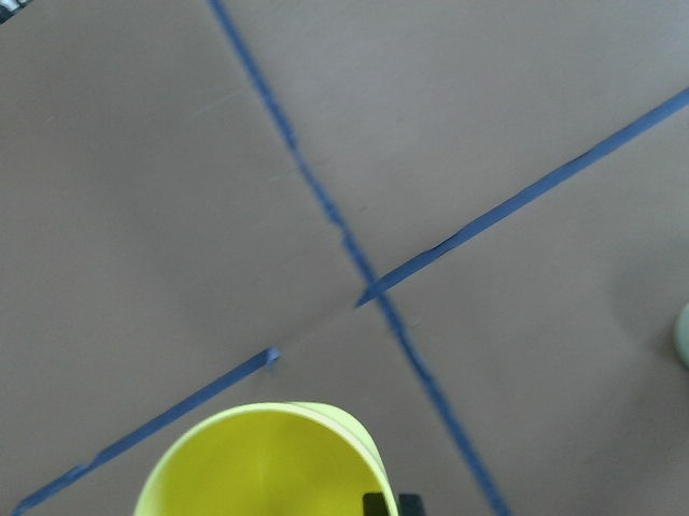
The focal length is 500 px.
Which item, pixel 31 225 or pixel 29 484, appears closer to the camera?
pixel 29 484

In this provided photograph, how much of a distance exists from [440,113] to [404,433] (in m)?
0.237

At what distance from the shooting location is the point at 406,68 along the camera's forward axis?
386 millimetres

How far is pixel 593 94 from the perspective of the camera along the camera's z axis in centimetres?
35.6

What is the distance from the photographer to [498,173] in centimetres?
36.2

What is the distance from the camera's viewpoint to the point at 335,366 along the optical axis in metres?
0.368

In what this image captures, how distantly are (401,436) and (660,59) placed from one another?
324mm

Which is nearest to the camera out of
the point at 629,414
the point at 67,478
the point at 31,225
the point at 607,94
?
the point at 629,414

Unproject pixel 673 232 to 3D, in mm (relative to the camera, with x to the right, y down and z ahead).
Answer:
(221, -16, 335)

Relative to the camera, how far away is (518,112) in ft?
1.198

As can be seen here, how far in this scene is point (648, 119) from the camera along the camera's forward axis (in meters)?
0.347

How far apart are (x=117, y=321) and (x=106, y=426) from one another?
0.083 meters

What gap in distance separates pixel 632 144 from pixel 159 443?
414mm

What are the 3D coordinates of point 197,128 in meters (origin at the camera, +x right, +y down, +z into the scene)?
(-0.124, -0.107, 0.416)

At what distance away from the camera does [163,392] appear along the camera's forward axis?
0.393 m

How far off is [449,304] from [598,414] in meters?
0.120

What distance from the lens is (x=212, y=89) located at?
1.371 ft

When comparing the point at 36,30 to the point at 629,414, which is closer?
the point at 629,414

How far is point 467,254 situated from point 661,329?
0.134 meters

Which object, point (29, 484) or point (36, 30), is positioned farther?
point (36, 30)

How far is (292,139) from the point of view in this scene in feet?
1.306

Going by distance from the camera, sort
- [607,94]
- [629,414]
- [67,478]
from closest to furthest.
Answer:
[629,414], [607,94], [67,478]

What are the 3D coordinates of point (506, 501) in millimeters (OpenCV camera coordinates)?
(108, 165, 334)
